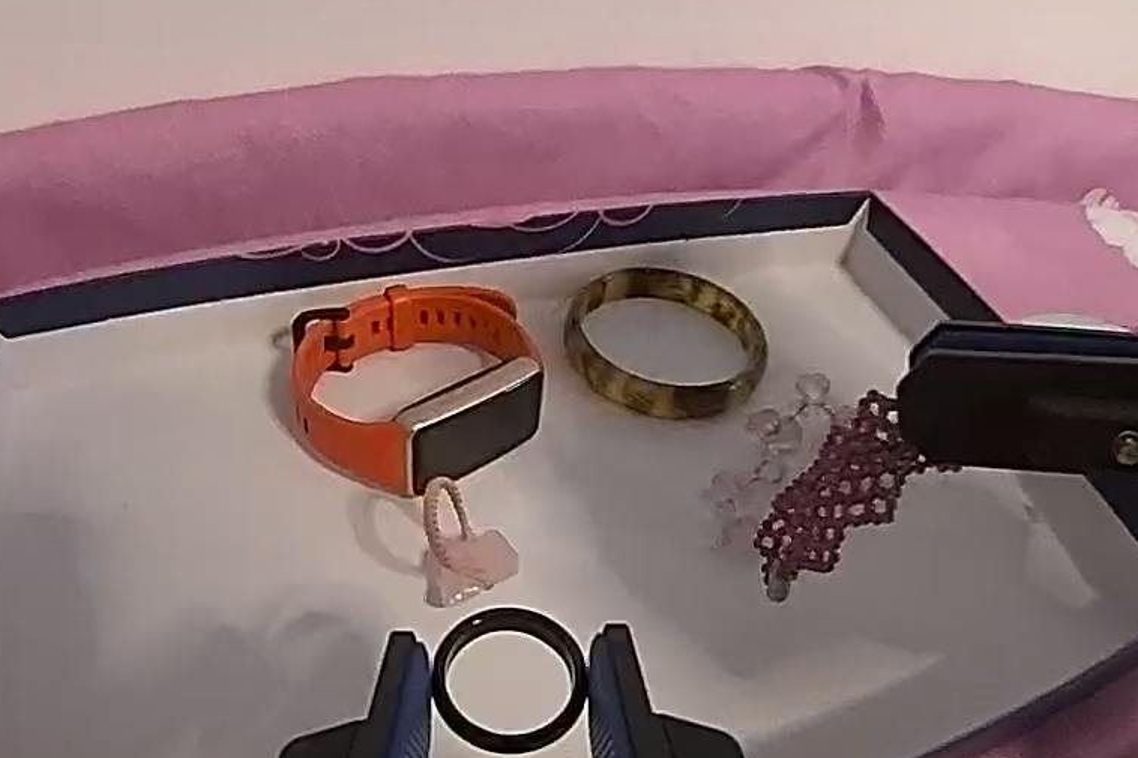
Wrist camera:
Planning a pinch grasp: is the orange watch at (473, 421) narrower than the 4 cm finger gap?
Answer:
No.
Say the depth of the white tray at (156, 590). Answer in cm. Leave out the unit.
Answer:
20.2
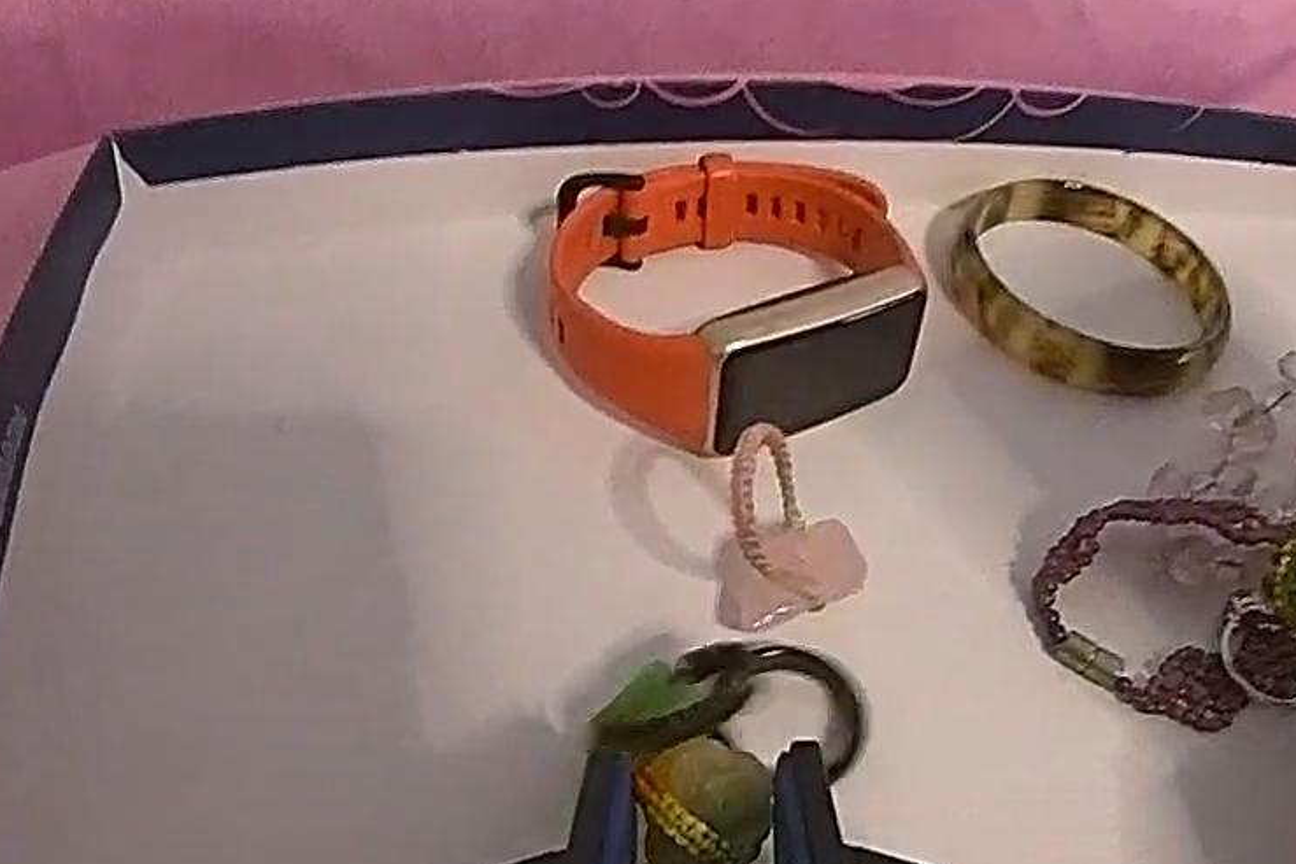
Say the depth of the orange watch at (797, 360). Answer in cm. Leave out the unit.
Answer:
16.7
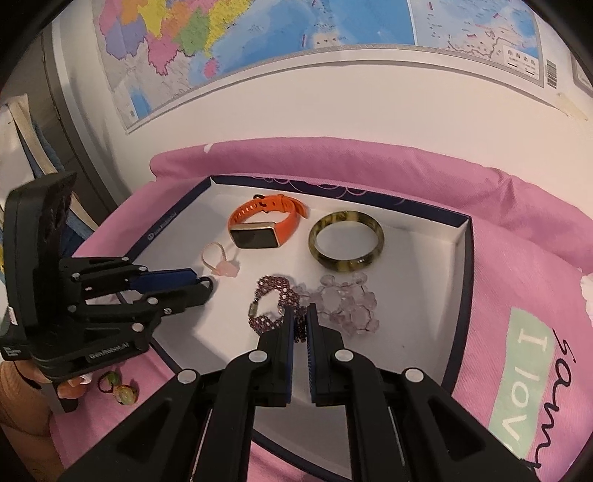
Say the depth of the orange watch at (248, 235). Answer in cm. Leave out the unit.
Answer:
19.0
